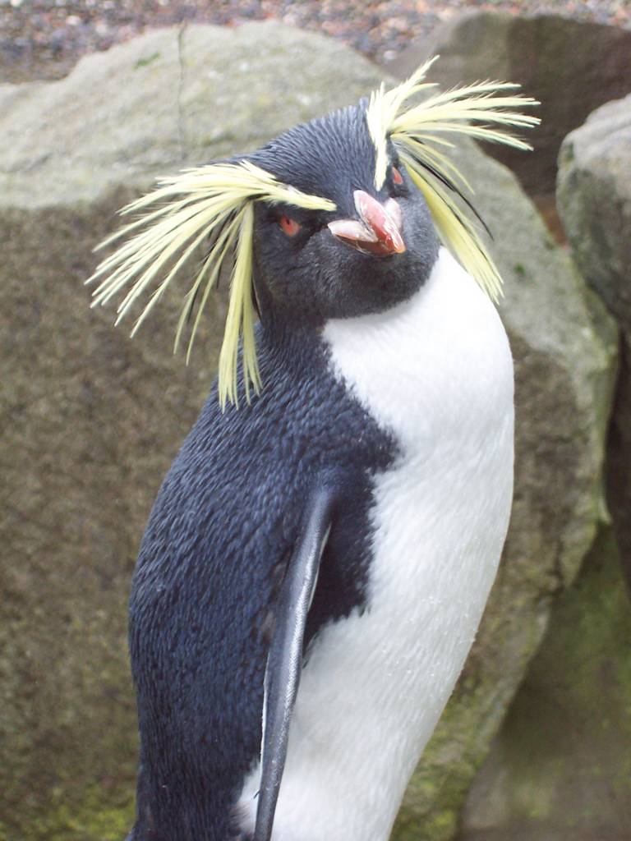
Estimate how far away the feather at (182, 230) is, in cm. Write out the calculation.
Edges: (323, 197), (222, 407)
Physical size ≈ 10.3 cm
Apparent size = sqrt((323 - 222)^2 + (407 - 197)^2) = 233 px
Focal length ≈ 2710 px
Distance from the camera = focal length * physical size / apparent size = 2710 * 10.3 / 233 = 119.8 cm
